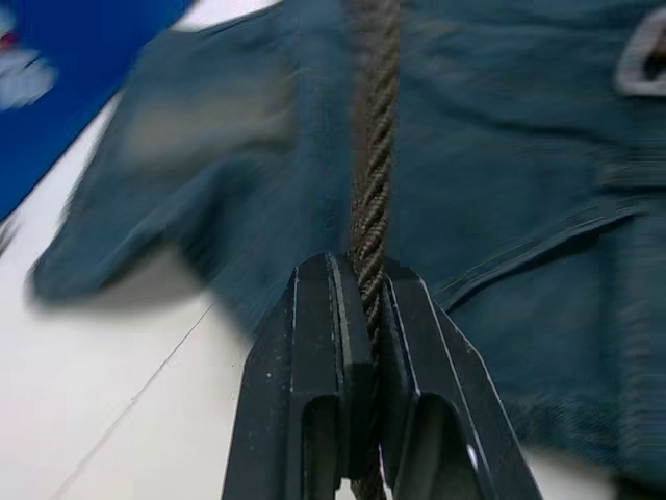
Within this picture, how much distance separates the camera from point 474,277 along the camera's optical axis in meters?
0.197

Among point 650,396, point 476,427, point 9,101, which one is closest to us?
point 476,427

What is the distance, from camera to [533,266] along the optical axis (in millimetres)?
192

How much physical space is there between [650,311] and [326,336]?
16.8cm

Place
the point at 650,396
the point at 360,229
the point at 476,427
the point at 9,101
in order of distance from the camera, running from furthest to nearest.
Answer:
the point at 9,101 > the point at 650,396 > the point at 360,229 > the point at 476,427

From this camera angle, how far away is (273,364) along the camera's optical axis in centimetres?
6.1

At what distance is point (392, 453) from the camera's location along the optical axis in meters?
0.062

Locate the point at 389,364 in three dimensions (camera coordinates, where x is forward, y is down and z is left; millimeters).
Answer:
(63, 18, -9)

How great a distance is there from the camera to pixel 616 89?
0.224 m

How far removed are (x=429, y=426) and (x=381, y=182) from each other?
0.043 metres

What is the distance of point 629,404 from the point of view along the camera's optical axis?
0.500 feet

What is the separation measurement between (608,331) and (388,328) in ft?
0.493

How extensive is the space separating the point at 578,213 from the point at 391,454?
18.2cm

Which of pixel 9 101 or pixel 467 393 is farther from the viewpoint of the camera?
pixel 9 101

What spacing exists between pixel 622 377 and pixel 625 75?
0.557ft

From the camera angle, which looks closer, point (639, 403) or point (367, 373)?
point (367, 373)

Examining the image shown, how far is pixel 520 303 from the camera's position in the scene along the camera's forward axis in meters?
0.187

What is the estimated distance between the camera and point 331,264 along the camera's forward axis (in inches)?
3.18

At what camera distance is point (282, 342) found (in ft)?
0.208

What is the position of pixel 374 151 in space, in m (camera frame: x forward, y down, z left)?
(0.079, -0.019, -0.008)

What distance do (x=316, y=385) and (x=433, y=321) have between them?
0.022 meters

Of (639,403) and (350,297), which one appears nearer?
(350,297)

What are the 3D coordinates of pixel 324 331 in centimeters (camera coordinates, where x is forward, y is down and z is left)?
(6.4, 1.3, 0.1)
